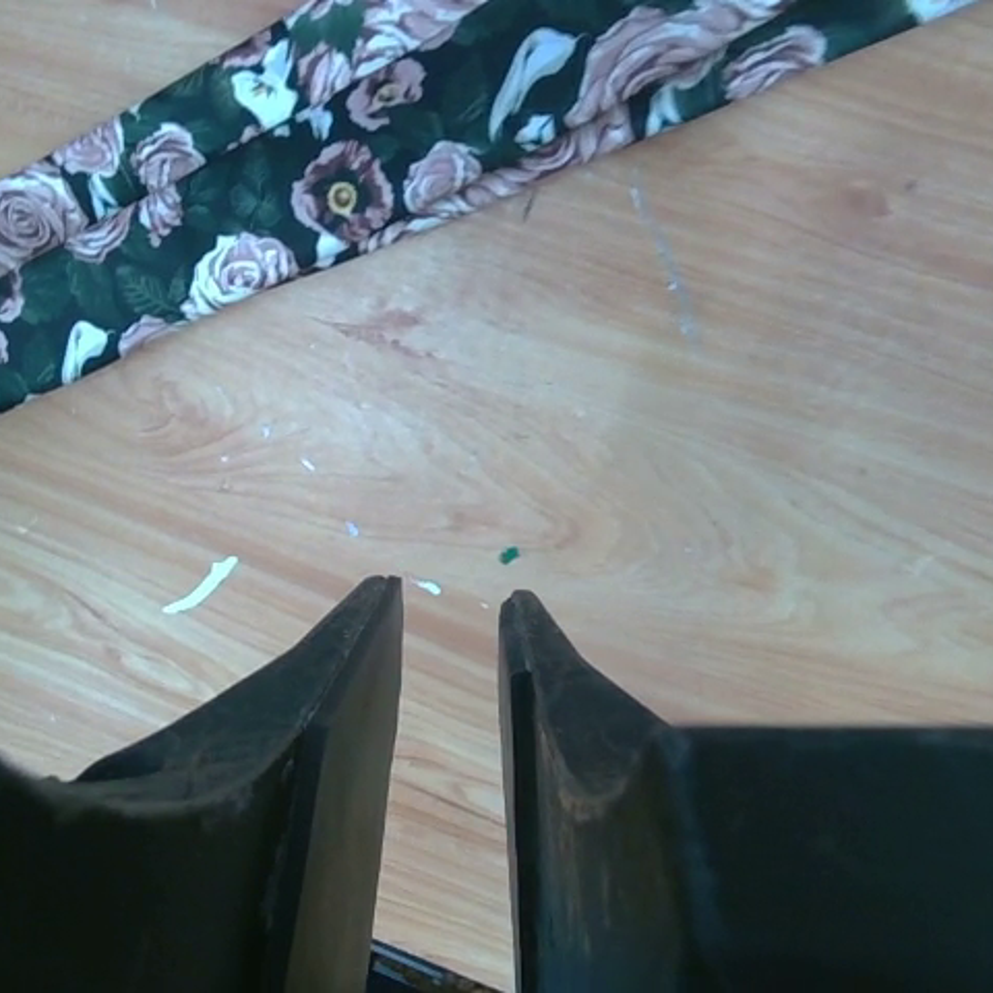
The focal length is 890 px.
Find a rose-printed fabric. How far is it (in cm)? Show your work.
Position in the image: (389, 112)
Opposite edges: (210, 63), (299, 274)
Apparent span = sqrt((299 - 210)^2 + (274 - 63)^2) = 229 px
True span ≈ 5.2 cm
Distance from the camera = focal length * true span / apparent span = 890 * 5.2 / 229 = 20.2 cm
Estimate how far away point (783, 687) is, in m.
0.228
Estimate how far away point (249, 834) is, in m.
0.061
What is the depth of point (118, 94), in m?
0.215
